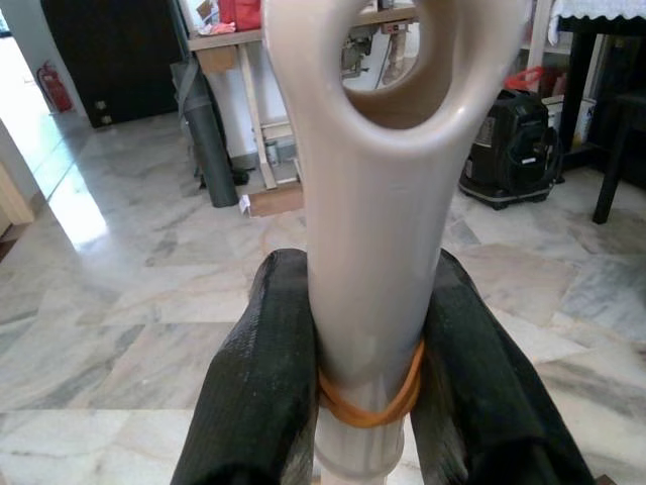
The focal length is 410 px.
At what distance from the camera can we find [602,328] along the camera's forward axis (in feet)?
3.545

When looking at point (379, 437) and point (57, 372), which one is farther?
point (57, 372)

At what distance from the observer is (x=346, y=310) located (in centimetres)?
6.3

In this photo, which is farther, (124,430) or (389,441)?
(124,430)

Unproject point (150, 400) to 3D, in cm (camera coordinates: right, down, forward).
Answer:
(-44.7, 40.7, 103.9)

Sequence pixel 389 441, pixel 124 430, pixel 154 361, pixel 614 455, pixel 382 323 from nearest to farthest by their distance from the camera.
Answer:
pixel 382 323 < pixel 389 441 < pixel 614 455 < pixel 124 430 < pixel 154 361

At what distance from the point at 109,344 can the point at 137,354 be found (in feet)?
0.390

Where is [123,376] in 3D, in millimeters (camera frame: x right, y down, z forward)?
(-554, 370, 1115)

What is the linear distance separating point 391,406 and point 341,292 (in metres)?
0.025

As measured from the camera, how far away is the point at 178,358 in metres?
1.148

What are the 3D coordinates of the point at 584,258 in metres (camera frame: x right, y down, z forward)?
(0.831, 0.058, 1.322)

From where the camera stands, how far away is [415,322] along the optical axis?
6.6cm

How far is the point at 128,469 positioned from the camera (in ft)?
2.951

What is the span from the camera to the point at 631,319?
1095 millimetres

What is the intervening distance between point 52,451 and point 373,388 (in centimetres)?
119.1

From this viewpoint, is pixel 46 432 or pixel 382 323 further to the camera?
pixel 46 432

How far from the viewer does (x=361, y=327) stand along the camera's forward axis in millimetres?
64

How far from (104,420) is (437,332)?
3.862 ft

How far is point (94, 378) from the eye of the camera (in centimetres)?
112.0

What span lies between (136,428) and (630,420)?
111.1cm

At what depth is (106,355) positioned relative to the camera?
118.7cm

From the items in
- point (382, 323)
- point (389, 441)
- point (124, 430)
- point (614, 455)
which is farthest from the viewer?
point (124, 430)

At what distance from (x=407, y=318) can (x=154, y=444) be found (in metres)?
1.070
